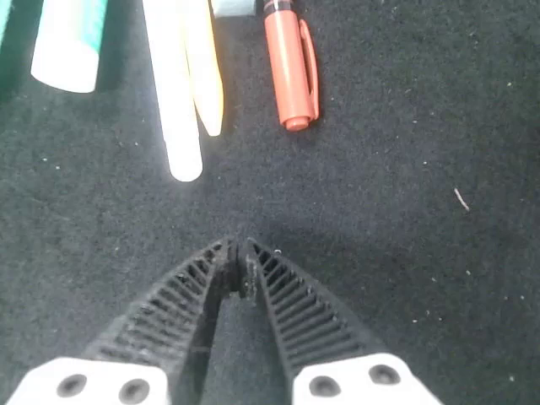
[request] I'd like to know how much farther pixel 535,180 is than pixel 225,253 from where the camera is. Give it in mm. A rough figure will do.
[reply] Approximately 25 mm
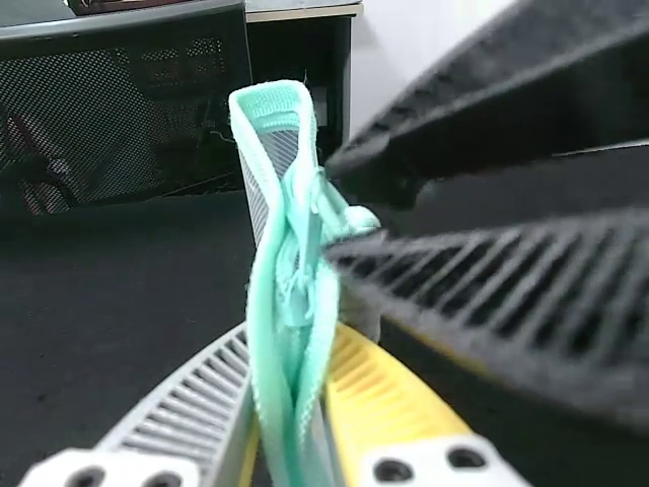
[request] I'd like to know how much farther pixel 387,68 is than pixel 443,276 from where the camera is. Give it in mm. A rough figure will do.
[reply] Approximately 1366 mm
